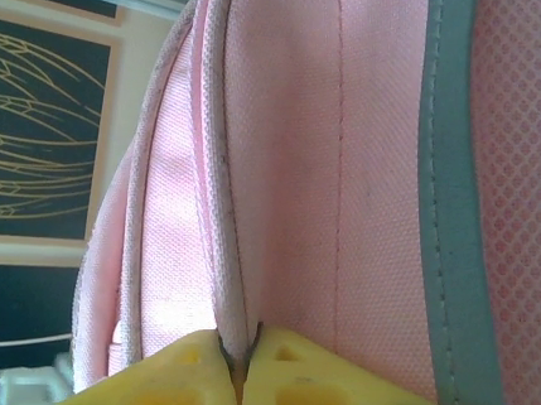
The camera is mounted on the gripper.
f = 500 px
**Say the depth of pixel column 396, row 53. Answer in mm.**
95 millimeters

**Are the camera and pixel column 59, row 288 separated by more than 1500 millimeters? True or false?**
false

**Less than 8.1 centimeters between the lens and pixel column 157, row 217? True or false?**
false

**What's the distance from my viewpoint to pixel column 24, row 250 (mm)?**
708 millimeters

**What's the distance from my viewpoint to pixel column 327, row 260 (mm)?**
96 millimeters

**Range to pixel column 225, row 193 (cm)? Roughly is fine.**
9 centimeters

